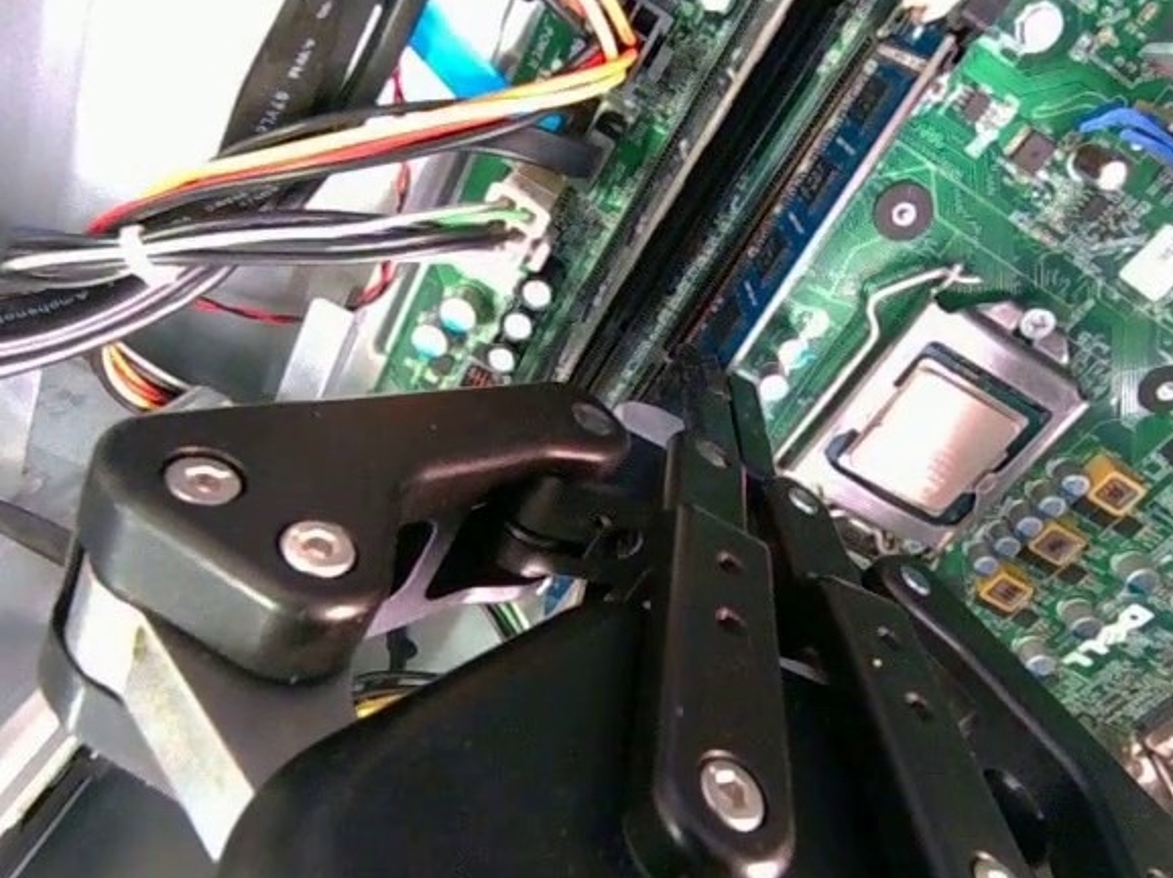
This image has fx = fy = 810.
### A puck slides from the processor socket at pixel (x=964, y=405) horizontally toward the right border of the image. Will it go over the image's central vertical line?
no

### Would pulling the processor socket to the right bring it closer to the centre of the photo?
no

